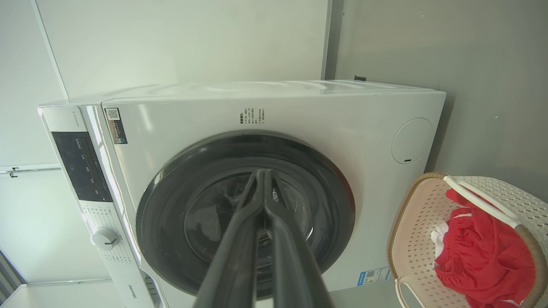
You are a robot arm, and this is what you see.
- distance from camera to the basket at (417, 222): 47.3 cm
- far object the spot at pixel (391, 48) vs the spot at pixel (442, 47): The spot at pixel (391, 48)
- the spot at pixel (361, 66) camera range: 79.9 cm
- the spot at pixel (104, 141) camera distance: 38.5 cm
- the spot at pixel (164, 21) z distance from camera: 78.6 cm
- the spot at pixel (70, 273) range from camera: 112.6 cm
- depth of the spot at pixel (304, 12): 85.3 cm
